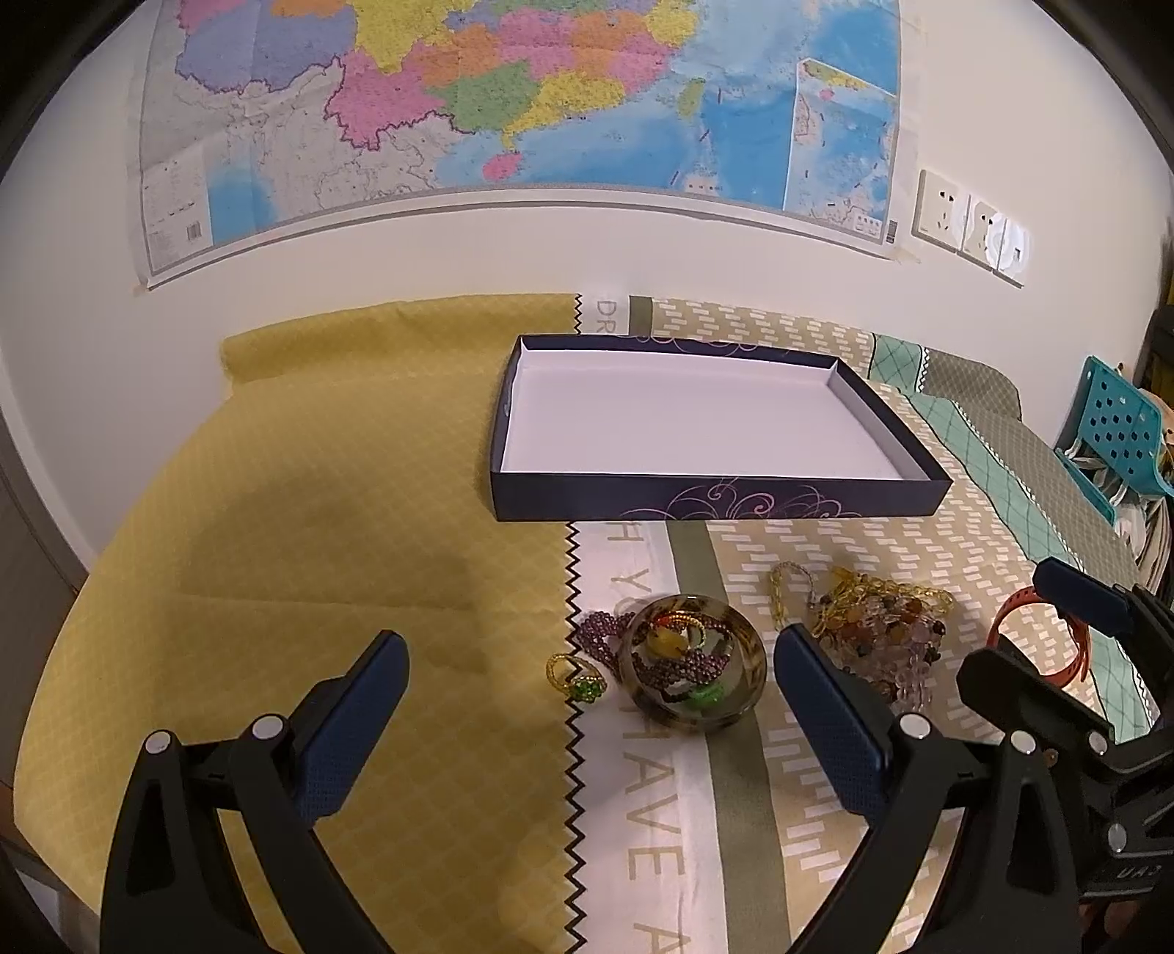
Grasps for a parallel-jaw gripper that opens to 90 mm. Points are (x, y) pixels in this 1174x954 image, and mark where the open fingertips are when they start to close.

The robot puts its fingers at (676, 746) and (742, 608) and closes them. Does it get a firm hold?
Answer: Yes

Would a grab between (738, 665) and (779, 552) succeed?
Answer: No

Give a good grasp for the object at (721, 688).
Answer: [[601, 703], [763, 619]]

